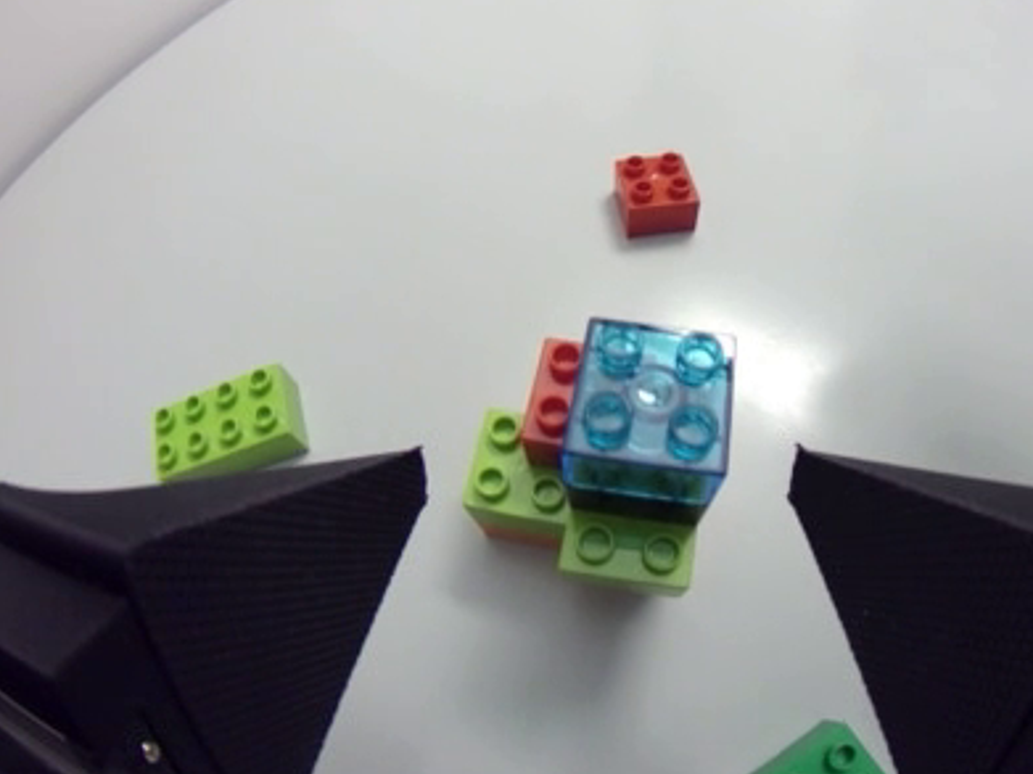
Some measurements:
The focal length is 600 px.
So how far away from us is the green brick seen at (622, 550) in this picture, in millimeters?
roughly 134 mm
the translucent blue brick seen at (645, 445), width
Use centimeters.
roughly 3.0 cm
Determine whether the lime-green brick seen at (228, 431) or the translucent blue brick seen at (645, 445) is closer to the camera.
the translucent blue brick
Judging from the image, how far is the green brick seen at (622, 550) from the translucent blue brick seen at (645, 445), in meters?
roughly 0.040 m
